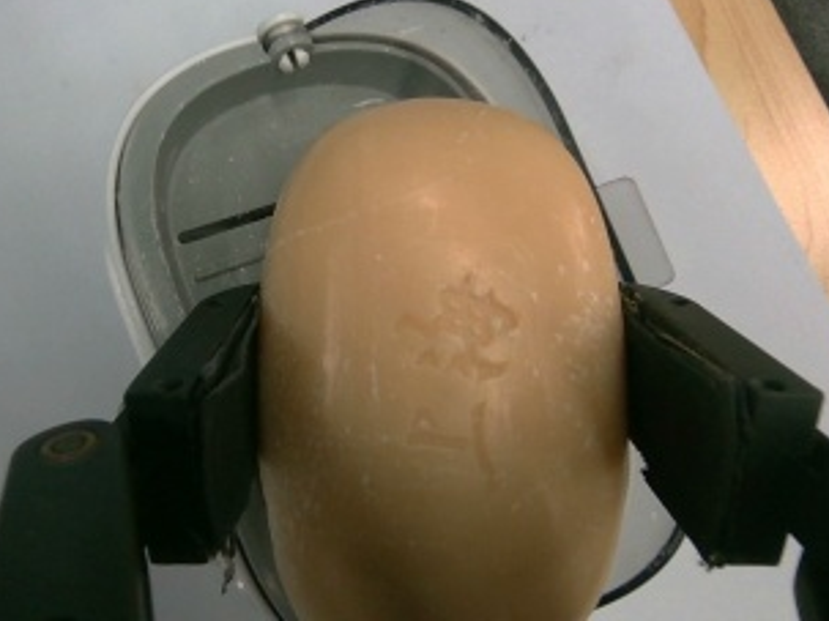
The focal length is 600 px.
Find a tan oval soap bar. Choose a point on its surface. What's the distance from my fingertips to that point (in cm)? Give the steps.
Where the fingertips would meet: at (437, 327), depth ≈ 11.2 cm
Tan oval soap bar: at (441, 455), depth ≈ 7.4 cm
Forward = object depth - fingertip depth = 7.4 - 11.2 = -3.8 cm
Right of the fingertips ≈ -0.2 cm
Down from the fingertips ≈ 1.4 cm
Total distance = sqrt(forward^2 + right^2 + down^2) = sqrt((-3.8)^2 + (-0.2)^2 + 1.4^2) = 4.1 cm
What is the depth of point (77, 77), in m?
0.150
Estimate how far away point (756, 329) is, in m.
0.182
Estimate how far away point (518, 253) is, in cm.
8.1
